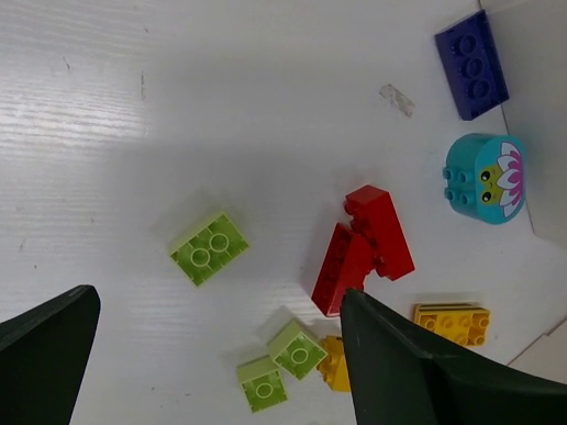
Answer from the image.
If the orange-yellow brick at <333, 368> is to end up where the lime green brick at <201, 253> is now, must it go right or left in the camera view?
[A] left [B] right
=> A
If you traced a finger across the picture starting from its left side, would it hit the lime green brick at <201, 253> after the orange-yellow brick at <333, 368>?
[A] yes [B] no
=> B
